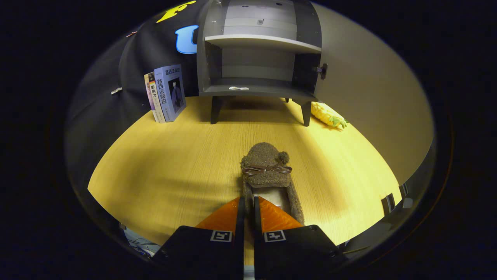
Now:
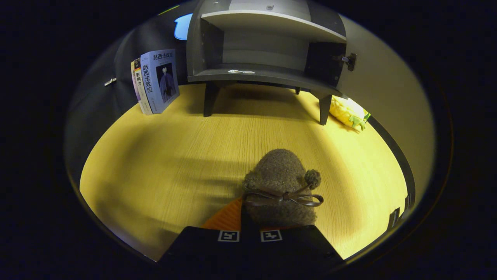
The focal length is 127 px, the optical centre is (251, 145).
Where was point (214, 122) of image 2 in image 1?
[219, 128]
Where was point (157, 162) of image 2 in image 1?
[177, 157]
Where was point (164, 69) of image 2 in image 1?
[174, 83]
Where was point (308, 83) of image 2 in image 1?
[290, 94]
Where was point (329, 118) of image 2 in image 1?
[312, 120]
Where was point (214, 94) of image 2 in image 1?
[219, 106]
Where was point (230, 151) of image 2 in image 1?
[233, 148]
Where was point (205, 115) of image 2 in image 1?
[211, 122]
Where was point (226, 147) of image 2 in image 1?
[230, 145]
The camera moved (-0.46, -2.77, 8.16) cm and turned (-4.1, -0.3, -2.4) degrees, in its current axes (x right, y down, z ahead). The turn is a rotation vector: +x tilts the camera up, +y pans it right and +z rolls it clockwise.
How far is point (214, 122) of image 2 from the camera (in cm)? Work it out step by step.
Match in image 1: (219, 128)
Lens distortion: small
With the camera's turn undone = (219, 128) rotated by (4.1, 0.3, 2.4) degrees = (220, 117)
Parallax in x = 220 - 214 = 6 px, too small to triangulate
Depth ≈ 27.3 cm
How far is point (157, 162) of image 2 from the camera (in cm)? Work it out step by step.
Match in image 1: (177, 157)
Lens distortion: too large to triangulate
Depth ≈ 17.9 cm
